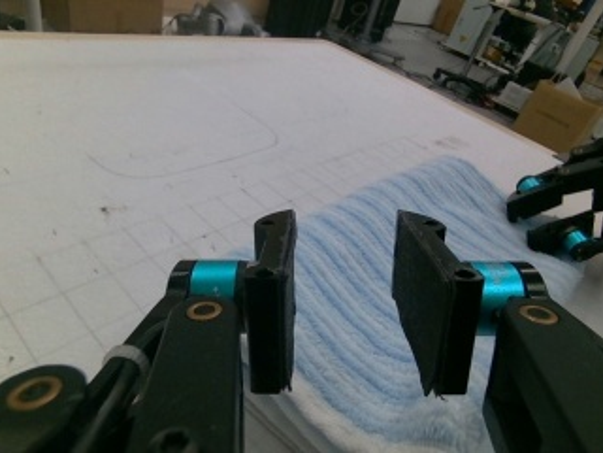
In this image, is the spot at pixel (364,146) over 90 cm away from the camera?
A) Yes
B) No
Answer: B) No
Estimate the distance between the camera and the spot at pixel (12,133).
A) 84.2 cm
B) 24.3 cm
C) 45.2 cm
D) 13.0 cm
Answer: B) 24.3 cm
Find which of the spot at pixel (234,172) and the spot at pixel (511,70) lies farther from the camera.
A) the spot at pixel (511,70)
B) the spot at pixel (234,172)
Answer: A) the spot at pixel (511,70)
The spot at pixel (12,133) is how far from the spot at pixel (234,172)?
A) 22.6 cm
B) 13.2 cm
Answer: B) 13.2 cm
